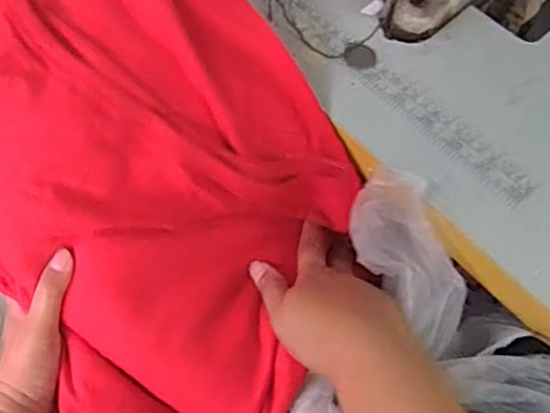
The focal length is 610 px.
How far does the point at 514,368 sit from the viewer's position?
40.3 centimetres

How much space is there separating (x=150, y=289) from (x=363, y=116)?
19.5 cm

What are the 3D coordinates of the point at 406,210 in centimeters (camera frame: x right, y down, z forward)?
(8.7, 0.2, 43.1)

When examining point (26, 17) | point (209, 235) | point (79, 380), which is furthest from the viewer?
point (209, 235)

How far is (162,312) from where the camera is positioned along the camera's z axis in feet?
1.361

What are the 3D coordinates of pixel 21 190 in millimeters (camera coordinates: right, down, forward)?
(-164, -10, 380)

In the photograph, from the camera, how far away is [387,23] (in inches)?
19.05

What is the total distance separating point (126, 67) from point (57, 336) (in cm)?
18.8

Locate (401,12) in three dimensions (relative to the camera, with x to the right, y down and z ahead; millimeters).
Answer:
(94, -147, 470)

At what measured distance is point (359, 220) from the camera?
433 mm

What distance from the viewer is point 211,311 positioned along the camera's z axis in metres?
0.428

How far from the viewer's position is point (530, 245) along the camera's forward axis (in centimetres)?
42.6

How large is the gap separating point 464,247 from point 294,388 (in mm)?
145

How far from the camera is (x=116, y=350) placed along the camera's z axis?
406mm

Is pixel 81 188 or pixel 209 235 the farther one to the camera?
pixel 209 235

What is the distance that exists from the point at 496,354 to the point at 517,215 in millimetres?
92

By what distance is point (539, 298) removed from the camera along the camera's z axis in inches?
16.16

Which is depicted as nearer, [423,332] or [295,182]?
[423,332]

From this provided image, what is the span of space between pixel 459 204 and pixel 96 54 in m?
0.259

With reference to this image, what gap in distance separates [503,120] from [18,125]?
0.335 meters

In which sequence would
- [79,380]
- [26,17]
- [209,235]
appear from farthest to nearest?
[209,235] → [79,380] → [26,17]

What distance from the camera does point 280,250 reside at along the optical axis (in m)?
0.484

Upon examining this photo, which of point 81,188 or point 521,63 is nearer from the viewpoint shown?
point 81,188
